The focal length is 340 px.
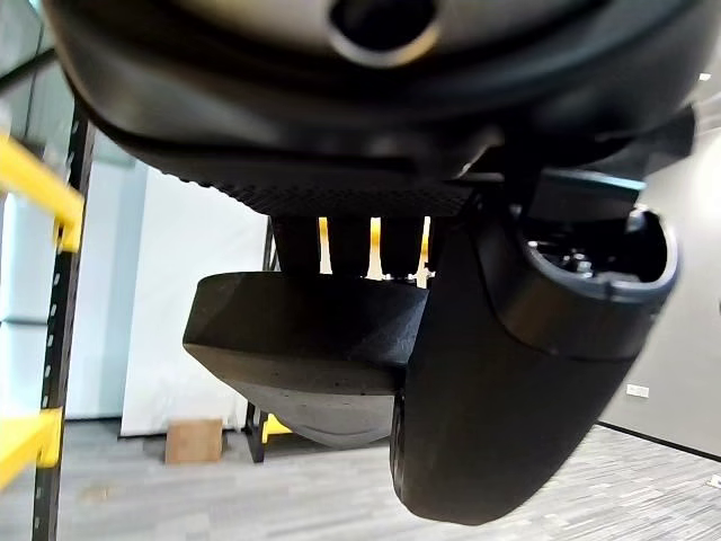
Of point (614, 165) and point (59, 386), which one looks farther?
point (59, 386)

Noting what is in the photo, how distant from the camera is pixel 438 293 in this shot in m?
0.073

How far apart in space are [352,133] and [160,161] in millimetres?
36

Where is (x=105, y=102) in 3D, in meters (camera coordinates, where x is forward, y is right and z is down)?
(0.053, -0.043, -0.029)

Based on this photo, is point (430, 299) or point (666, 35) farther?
point (430, 299)

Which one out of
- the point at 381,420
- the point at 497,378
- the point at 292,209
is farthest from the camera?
the point at 381,420

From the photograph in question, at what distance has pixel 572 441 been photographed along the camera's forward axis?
72 mm

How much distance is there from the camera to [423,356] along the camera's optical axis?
78 mm

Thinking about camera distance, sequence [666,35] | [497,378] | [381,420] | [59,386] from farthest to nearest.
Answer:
[59,386] → [381,420] → [497,378] → [666,35]

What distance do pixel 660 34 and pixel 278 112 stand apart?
52 millimetres

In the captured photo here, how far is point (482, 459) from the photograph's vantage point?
75 mm

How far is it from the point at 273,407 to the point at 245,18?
11.1cm

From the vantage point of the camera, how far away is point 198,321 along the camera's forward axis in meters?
0.104

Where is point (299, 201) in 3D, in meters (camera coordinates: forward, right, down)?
(0.083, -0.019, -0.021)

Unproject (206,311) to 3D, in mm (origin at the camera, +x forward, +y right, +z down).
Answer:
(104, -51, 8)

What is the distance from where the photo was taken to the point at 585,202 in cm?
5.6

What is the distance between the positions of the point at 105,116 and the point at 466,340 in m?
0.075

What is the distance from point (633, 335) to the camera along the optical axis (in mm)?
60

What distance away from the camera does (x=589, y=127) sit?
0.050 m

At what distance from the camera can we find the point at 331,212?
3.45 inches

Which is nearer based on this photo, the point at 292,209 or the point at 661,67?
the point at 661,67
